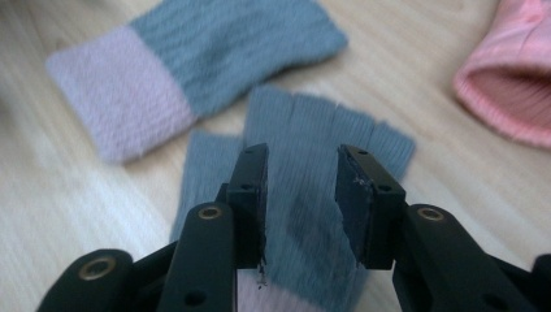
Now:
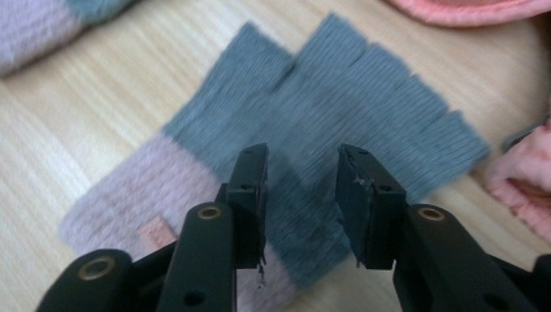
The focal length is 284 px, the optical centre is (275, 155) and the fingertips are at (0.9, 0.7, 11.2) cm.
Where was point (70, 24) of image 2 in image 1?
[189, 120]
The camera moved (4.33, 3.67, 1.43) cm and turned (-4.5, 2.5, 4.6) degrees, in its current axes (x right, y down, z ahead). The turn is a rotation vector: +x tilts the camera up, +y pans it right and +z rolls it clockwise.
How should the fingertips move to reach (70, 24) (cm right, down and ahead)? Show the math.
Match in image 1: (189, 120)
Lens distortion: small
With the camera's turn undone = (189, 120) rotated by (4.5, -2.5, -4.6) degrees = (171, 104)
Parallax in x = 171 - 70 = 101 px
Pixels from centre = 171 - 275 = -104 px
Depth = (focal length · move right - pixels from centre · move ahead) / parallax = (284 · 4.33 - (-104) · 1.43) / 101 = (1229.72 - (-148.72)) / 101 = 1378.44 / 101 = 13.6 cm
Right of the camera = (x - centre x) · depth / focal length = (70 - 275) · 13.6 / 284 = -9.8 cm
Down from the camera = (y - centre y) · depth / focal length = (24 - 155) · 13.6 / 284 = -6.3 cm
Offset = (right, down, depth) - fingertips = (-9.8, -6.3, 13.6) - (0.9, 0.7, 11.2) = (-10.7, -7.0, 2.4) cm
Between the fingers? no
